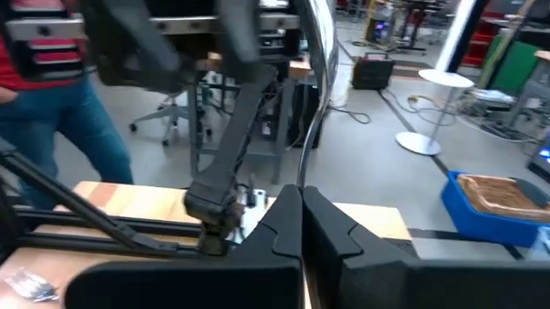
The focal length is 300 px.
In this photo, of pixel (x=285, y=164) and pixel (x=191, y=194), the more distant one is pixel (x=285, y=164).
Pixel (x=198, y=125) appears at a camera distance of 6.2 feet.
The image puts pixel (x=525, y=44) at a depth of 11.5 feet.
